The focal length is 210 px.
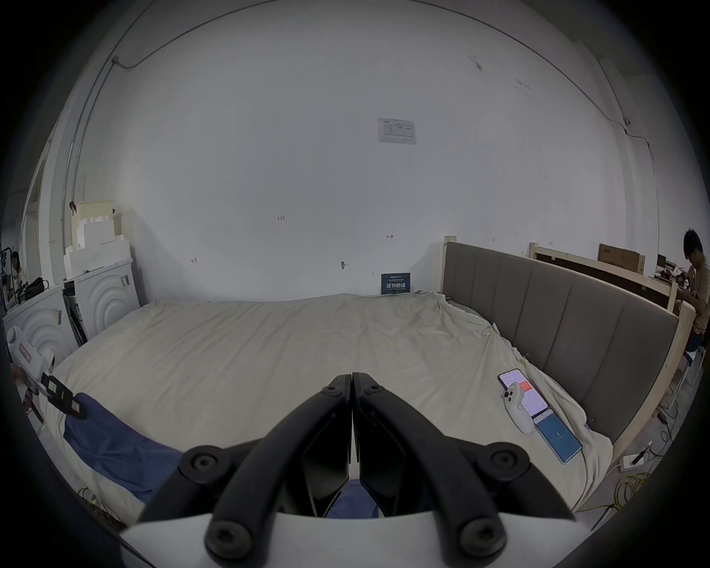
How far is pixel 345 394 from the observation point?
0.276 ft

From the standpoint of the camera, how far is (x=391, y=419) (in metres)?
0.064

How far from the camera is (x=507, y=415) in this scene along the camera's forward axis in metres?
0.339

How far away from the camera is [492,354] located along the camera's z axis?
1.765ft

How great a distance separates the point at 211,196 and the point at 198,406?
1.166 m

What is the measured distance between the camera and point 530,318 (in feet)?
1.587

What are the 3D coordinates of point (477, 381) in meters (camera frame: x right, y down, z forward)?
(0.321, 0.256, 0.457)

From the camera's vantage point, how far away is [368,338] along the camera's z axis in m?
0.721

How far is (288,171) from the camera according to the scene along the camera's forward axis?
40.45 inches

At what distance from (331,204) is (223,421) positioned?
1.074 meters

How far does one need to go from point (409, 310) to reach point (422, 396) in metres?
0.517

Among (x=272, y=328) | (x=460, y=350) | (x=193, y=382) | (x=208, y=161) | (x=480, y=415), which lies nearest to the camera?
(x=480, y=415)

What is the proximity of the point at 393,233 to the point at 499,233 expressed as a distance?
772 millimetres

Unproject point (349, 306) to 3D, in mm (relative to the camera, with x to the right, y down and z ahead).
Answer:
(-31, 106, 1034)

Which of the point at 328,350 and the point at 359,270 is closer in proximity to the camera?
the point at 328,350

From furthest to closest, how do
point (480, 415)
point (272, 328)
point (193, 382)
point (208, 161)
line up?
point (208, 161) → point (272, 328) → point (193, 382) → point (480, 415)

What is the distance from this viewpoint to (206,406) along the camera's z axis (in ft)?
1.249

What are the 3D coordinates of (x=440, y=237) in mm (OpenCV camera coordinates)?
(513, -287, 1188)

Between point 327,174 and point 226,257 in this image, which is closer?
point 327,174

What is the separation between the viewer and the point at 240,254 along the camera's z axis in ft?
3.711

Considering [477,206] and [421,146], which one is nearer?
[421,146]

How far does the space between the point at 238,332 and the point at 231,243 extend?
0.625 meters

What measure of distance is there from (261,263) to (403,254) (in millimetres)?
840
